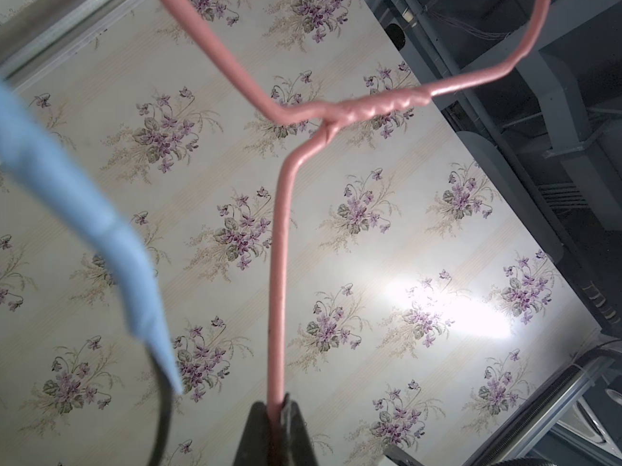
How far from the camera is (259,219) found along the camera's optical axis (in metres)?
0.581

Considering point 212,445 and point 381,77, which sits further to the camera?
point 381,77

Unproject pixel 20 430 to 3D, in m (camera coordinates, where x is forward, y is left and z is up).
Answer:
(0.475, 0.477, -0.304)

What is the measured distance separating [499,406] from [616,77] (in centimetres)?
230.9

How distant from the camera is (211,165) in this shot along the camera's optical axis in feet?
1.827

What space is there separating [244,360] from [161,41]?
54.5 centimetres

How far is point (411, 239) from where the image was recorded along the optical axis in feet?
2.148

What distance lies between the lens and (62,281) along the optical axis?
49.4cm

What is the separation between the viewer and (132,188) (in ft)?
1.711

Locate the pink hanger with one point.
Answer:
(275, 273)

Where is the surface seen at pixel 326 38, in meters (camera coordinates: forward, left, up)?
(0.612, -0.026, 0.342)

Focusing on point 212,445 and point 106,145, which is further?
point 212,445

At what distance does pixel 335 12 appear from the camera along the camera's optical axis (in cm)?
61.5

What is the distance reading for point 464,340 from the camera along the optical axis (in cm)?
67.4

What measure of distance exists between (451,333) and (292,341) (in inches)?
12.50

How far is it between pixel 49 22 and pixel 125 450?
2.021 ft

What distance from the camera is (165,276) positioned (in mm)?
538

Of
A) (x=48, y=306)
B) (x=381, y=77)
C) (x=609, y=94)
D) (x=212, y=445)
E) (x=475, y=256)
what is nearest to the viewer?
(x=48, y=306)
